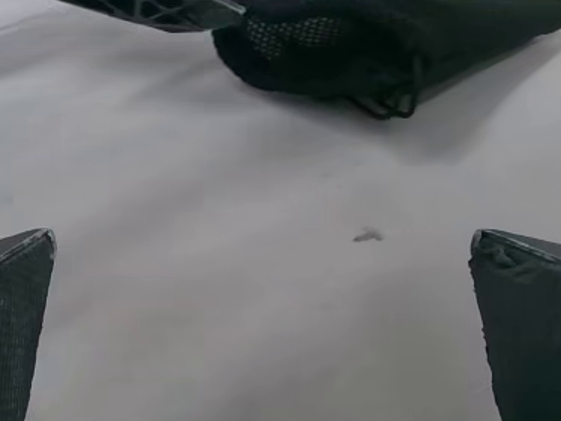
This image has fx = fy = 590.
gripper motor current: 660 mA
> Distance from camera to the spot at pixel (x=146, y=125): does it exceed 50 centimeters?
No.
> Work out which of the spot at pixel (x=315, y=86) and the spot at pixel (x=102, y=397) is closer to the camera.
The spot at pixel (x=102, y=397).
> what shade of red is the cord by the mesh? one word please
black
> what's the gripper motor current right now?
the gripper motor current is 660 mA.
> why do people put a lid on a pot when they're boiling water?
the lid keeps the heat in so the water boils faster.
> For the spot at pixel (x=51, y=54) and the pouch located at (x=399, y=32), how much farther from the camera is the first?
About 7.1 centimeters.
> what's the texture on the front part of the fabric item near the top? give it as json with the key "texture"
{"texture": "mesh"}
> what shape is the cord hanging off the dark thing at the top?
a small loop
